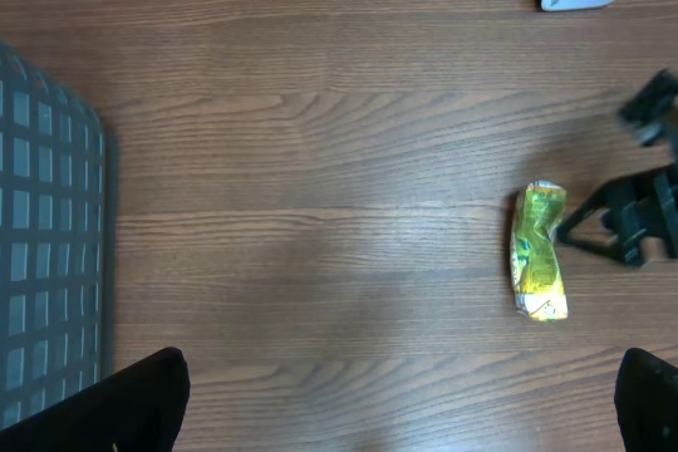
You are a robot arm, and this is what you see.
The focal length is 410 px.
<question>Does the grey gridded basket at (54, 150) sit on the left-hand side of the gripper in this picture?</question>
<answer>Yes</answer>
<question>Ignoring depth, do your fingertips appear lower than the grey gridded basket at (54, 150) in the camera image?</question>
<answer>Yes</answer>
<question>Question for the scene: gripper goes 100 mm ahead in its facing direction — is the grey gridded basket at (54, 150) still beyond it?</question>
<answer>Yes</answer>
